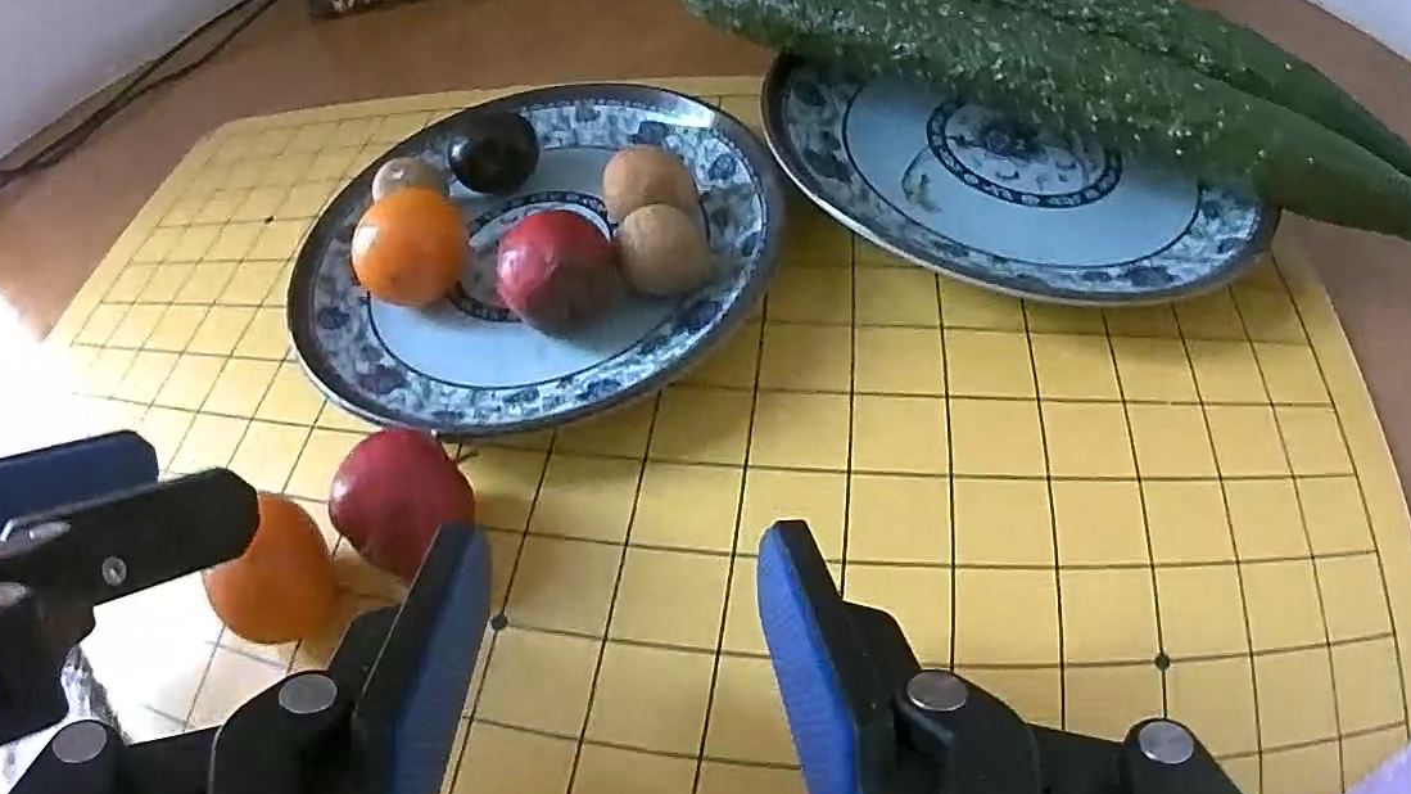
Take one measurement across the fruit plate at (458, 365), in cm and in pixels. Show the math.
Real size ≈ 14.6 cm
Edge pixels: (293, 340), (778, 178)
Size in the image = √((778 - 293)² + (340 - 178)²) = 511 px
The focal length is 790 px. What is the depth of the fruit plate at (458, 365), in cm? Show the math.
Depth = focal length · real size / size in the image = 790 · 14.6 / 511 = 22.6 cm
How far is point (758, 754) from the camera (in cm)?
13.4
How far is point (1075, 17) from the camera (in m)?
0.214
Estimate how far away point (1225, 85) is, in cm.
16.9
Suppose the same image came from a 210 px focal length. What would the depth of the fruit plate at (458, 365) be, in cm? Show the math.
Depth = focal length · real size / size in the image = 210 · 14.6 / 511 = 6.0 cm
